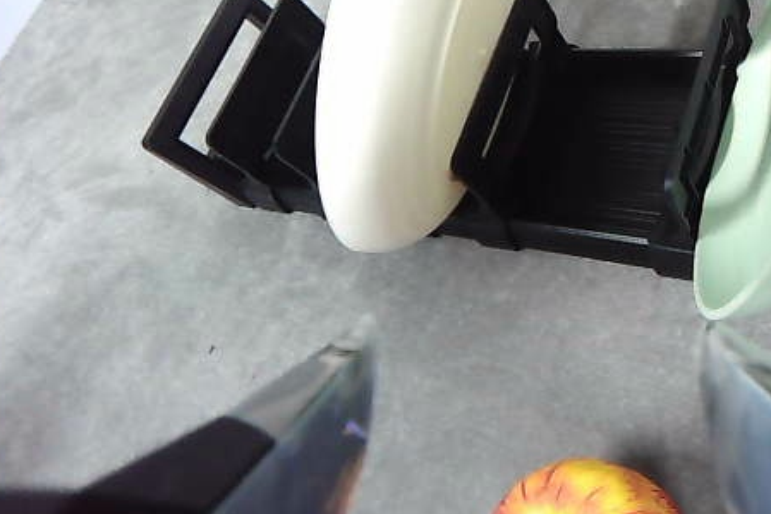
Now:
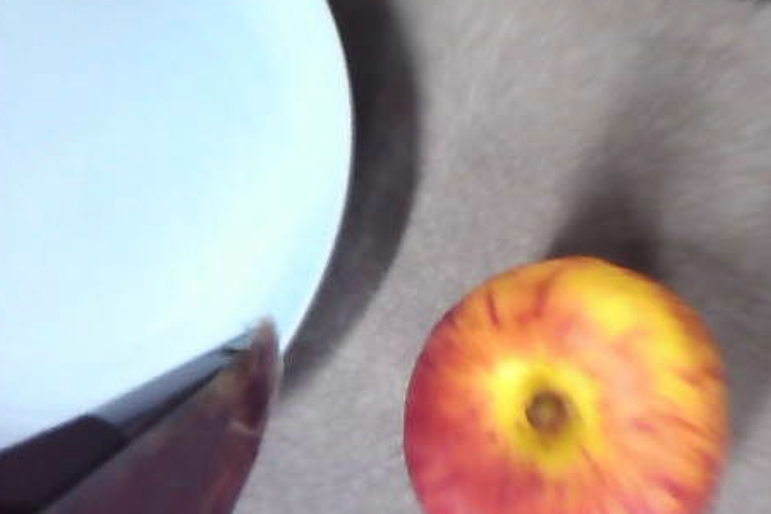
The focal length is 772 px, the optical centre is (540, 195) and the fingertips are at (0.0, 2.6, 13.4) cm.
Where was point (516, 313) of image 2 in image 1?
[535, 490]
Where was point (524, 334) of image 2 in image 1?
[538, 500]
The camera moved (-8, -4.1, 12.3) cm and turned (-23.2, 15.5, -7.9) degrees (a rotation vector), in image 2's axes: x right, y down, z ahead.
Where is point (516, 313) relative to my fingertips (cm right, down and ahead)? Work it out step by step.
In image 1: (535, 490)
Lens distortion: small
With the camera's turn undone = (535, 490) rotated by (23.2, -15.5, 7.9) degrees = (307, 151)
Disparity in x = 307 - 516 = -209 px
Pixels from centre = 307 - 540 = -233 px
Depth = (focal length × move right - pixels from centre × move ahead) / disparity = (772 × (-8) - (-233) × 12.3) / (-209) = (-6176 - (-2865.9)) / (-209) = -3310.1 / (-209) = 15.8 cm
Right of the camera = (x - centre x) × depth / focal length = (516 - 540) × 15.8 / 772 = -0.5 cm
Down from the camera = (y - centre y) × depth / focal length = (313 - 195) × 15.8 / 772 = 2.4 cm
From the fingertips = (right, down, depth) - fingertips = (-0.5, 2.4, 15.8) - (0.0, 2.6, 13.4) = (-0.5, -0.2, 2.4) cm
Between the fingers? no
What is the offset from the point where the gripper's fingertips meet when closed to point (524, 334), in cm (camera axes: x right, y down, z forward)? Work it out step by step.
In image 1: (538, 500)
Lens distortion: small
With the camera's turn undone = (538, 500) rotated by (23.2, -15.5, 7.9) degrees = (309, 160)
Disparity in x = 309 - 524 = -215 px
Pixels from centre = 309 - 540 = -231 px
Depth = (focal length × move right - pixels from centre × move ahead) / disparity = (772 × (-8) - (-231) × 12.3) / (-215) = (-6176 - (-2841.3)) / (-215) = -3334.7 / (-215) = 15.5 cm
Right of the camera = (x - centre x) × depth / focal length = (524 - 540) × 15.5 / 772 = -0.3 cm
Down from the camera = (y - centre y) × depth / focal length = (334 - 195) × 15.5 / 772 = 2.8 cm
From the fingertips = (right, down, depth) - fingertips = (-0.3, 2.8, 15.5) - (0.0, 2.6, 13.4) = (-0.3, 0.2, 2.1) cm
Between the fingers? no
